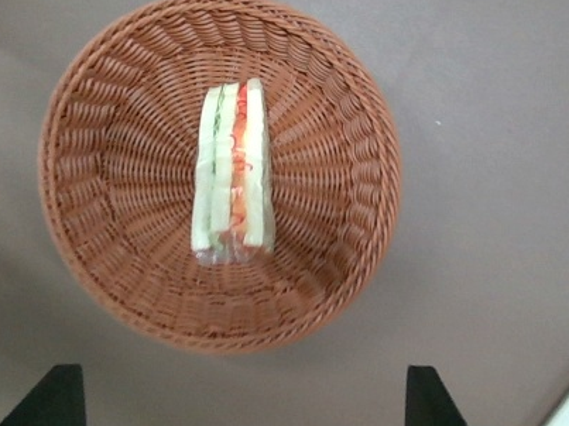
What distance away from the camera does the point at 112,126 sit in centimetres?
47.9

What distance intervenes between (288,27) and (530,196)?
25.9cm

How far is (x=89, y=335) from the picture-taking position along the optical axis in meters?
0.537

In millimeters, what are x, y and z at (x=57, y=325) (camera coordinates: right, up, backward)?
(-222, -109, -537)

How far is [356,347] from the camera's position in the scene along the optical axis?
522 millimetres

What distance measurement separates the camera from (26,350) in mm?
546

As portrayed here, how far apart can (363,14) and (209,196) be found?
0.686ft

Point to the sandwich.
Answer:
(233, 172)

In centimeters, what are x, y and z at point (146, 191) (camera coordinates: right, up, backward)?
(-12.3, 2.0, -48.7)

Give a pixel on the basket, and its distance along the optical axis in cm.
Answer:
(103, 205), 49.0 cm

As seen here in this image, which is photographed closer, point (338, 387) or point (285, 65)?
point (285, 65)

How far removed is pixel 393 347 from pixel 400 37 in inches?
11.14

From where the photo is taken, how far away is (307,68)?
0.447 metres

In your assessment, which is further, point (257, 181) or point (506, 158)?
point (506, 158)

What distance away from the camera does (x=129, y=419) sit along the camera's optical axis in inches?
21.84

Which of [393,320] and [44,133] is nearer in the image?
[44,133]

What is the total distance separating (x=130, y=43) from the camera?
1.410ft

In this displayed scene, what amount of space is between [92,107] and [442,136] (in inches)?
11.79

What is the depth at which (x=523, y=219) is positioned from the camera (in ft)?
1.593
